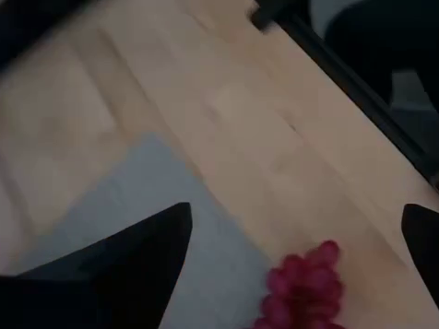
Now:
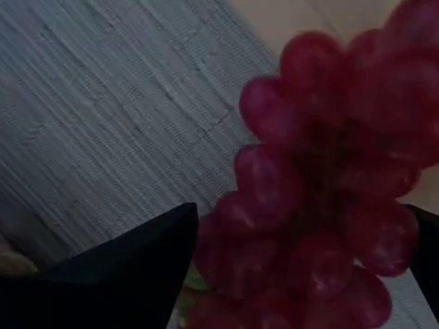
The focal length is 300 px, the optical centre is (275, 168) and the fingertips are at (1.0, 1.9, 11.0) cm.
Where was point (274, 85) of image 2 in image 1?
[278, 271]
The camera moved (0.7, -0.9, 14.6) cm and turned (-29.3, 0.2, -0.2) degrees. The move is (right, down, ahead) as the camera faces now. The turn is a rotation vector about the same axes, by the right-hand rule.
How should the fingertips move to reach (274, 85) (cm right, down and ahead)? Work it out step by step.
Match in image 1: (278, 271)
Lens distortion: too large to triangulate
Depth by eye ≈ 9.9 cm
Right of the camera = (x − centre x) × depth ÷ focal length = (274 − 275) × 9.9 ÷ 300 = 0.0 cm
Down from the camera = (y − centre y) × depth ÷ focal length = (85 − 168) × 9.9 ÷ 300 = -2.7 cm
Offset = (right, down, depth) − fingertips = (0.0, -2.7, 9.9) − (1.0, 1.9, 11.0) = (-1.0, -4.6, -1.1) cm
Would the fingertips close on that exact spot? no
